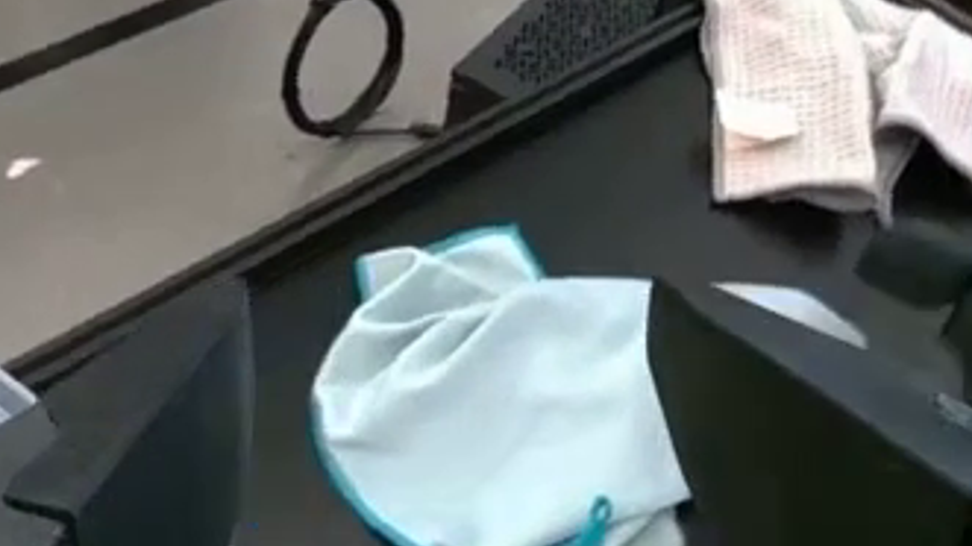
You're looking through the wrist camera. How would you move to aim straight at the light blue towel at (500, 400)? [m] 0.058 meters to the right and 0.213 meters down to line up with the light blue towel at (500, 400).
Is the gripper going to be short of the light blue towel at (500, 400) even after moving 0.7 meters in the direction it points? no
